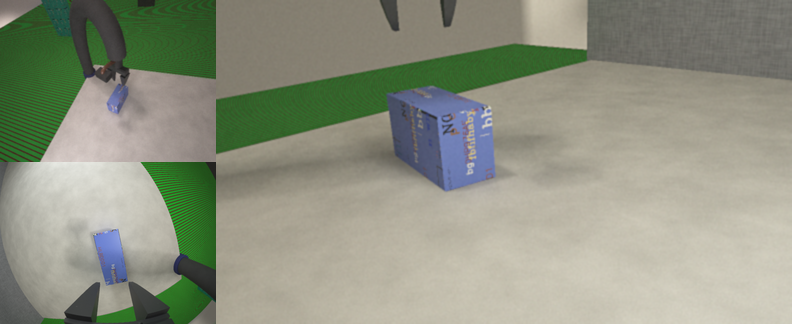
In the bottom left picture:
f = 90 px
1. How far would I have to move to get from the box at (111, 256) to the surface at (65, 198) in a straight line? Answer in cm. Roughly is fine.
About 25 centimetres.
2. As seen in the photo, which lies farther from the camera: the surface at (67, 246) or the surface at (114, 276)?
It's the surface at (67, 246).
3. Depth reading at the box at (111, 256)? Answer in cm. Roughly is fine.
It's 20 centimetres away.
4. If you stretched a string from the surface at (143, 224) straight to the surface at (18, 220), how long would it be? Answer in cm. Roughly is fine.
Approximately 55 centimetres.
